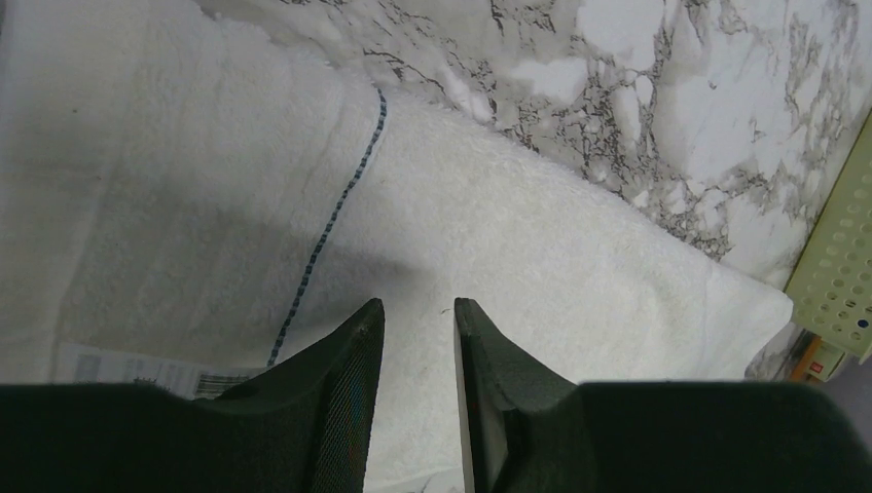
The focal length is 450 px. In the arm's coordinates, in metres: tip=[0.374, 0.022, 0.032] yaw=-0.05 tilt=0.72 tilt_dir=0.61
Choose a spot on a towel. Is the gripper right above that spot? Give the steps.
Towel: pixel (241, 192)
Going straight down, the gripper lands at: (394, 287)
Offset right in the image ~ -0.045 m
Offset up in the image ~ 0.044 m
Image right, in the arm's axes = (cos(yaw), sin(yaw)) = (cos(-0.05), sin(-0.05)) = (0.999, -0.050)
Image up, in the arm's axes = (-sin(yaw), cos(yaw)) = (0.050, 0.999)
Move = offset right * image right + offset up * image up = -0.045 * (0.999, -0.050) + 0.044 * (0.050, 0.999) = (-0.043, 0.046) m
New position = tip + move = (0.374, 0.022) + (-0.043, 0.046) = (0.331, 0.068) m
Distance to move = sqrt((-0.043)**2 + 0.046**2) = 0.063 m
Lined up (within 0.02 m)? 0.063 >= 0.02, so no
